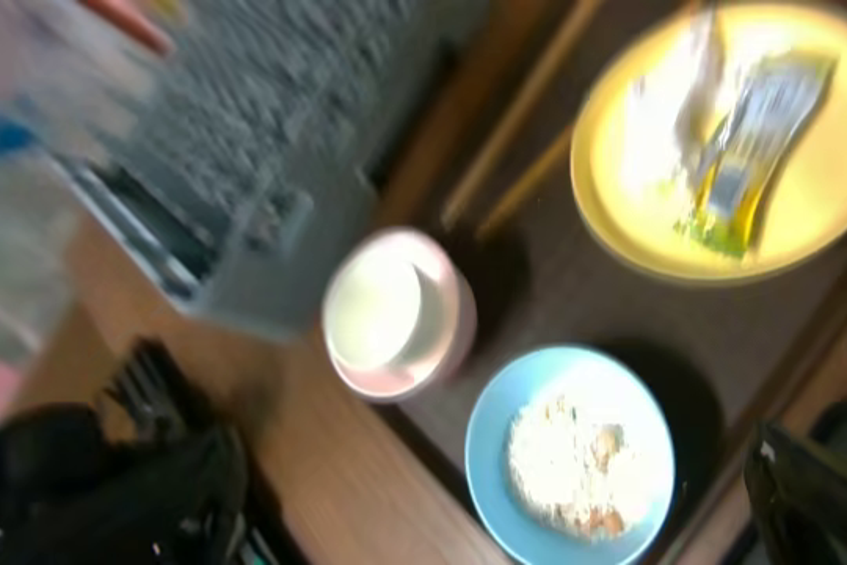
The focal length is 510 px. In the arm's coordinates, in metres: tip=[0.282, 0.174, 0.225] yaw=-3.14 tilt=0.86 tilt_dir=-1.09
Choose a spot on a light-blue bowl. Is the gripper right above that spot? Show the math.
Light-blue bowl: pixel (581, 369)
Where the gripper would land: (666, 453)
Error right in the image ≈ -0.049 m
Error up in the image ≈ 0.048 m
Image right, in the arm's axes = (cos(yaw), sin(yaw)) = (cos(-3.14), sin(-3.14)) = (-1.000, -0.002)
Image up, in the arm's axes = (-sin(yaw), cos(yaw)) = (0.002, -1.000)
Move = error right × image right + error up × image up = -0.049 × (-1.000, -0.002) + 0.048 × (0.002, -1.000) = (0.049, -0.048) m
Goal = tip + move = (0.282, 0.174) + (0.049, -0.048) = (0.331, 0.126) m
Distance to move = √(0.049² + (-0.048)²) = 0.069 m
Lined up (within 0.02 m)? 0.069 ≥ 0.02, so no
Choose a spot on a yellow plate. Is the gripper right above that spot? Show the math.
Yellow plate: pixel (843, 159)
Where the gripper would land: (666, 453)
Error right in the image ≈ 0.105 m
Error up in the image ≈ 0.157 m
Image right, in the arm's axes = (cos(yaw), sin(yaw)) = (cos(-3.14), sin(-3.14)) = (-1.000, -0.002)
Image up, in the arm's axes = (-sin(yaw), cos(yaw)) = (0.002, -1.000)
Move = error right × image right + error up × image up = 0.105 × (-1.000, -0.002) + 0.157 × (0.002, -1.000) = (-0.105, -0.157) m
Goal = tip + move = (0.282, 0.174) + (-0.105, -0.157) = (0.177, 0.017) m
Distance to move = √((-0.105)² + (-0.157)²) = 0.189 m
Lined up (within 0.02 m)? 0.189 ≥ 0.02, so no
